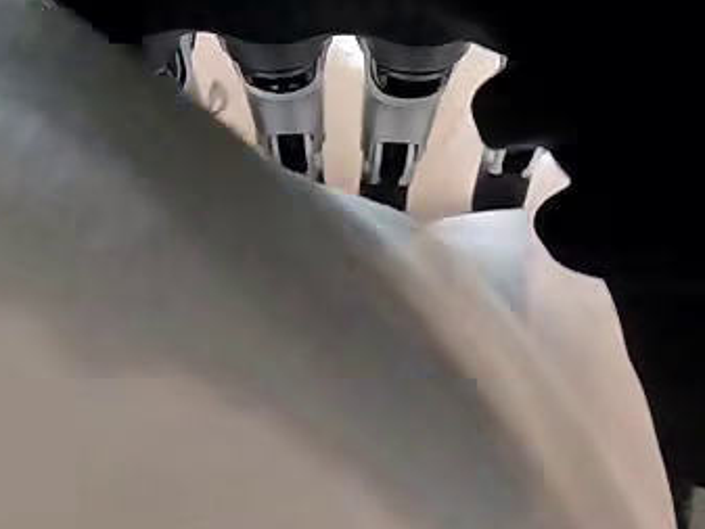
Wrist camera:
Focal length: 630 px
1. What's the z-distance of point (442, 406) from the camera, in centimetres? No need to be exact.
about 11 centimetres
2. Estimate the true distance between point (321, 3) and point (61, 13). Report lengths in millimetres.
about 49 millimetres
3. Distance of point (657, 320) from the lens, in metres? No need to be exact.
about 0.07 metres
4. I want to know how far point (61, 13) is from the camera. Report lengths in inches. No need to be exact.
about 4 inches
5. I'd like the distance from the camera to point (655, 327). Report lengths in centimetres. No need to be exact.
about 7 centimetres
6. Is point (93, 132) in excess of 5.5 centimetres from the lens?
yes
